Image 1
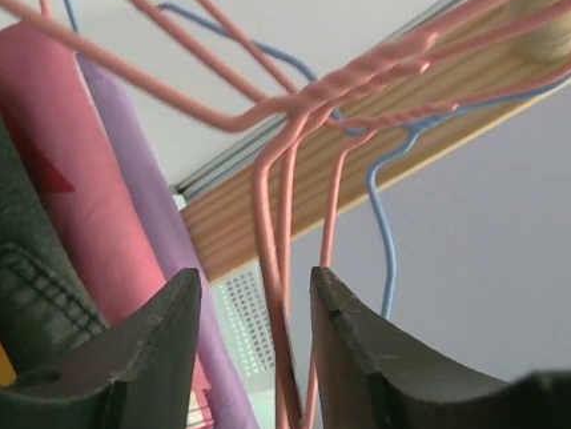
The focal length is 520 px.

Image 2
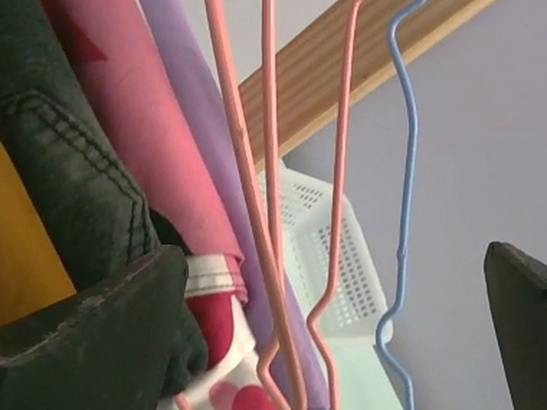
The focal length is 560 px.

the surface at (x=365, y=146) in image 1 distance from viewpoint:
24 centimetres
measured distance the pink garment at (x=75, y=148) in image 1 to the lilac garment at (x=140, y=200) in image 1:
4 centimetres
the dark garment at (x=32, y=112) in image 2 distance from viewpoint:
24 centimetres
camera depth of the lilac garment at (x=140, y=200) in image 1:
27 centimetres
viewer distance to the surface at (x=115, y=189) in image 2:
24 centimetres
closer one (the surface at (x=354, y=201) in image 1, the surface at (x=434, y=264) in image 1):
the surface at (x=354, y=201) in image 1
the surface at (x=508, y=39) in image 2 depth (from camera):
84 centimetres
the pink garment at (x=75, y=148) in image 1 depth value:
24 centimetres
